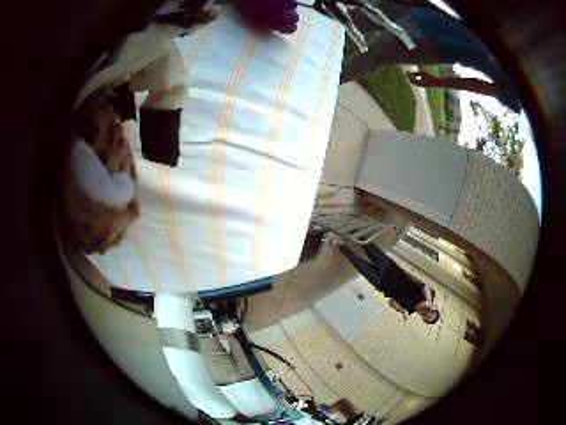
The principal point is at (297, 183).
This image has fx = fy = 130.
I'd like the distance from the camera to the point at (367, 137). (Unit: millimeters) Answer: Its depth is about 1433 mm.
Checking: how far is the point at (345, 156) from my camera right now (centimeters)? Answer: About 133.7 cm.
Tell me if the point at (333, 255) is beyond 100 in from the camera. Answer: no
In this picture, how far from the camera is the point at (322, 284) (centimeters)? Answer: About 221.0 cm from the camera.
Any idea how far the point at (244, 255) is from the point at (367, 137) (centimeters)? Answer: About 176.4 cm.
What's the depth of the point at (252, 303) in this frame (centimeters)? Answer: The point at (252, 303) sits about 138.5 cm away.
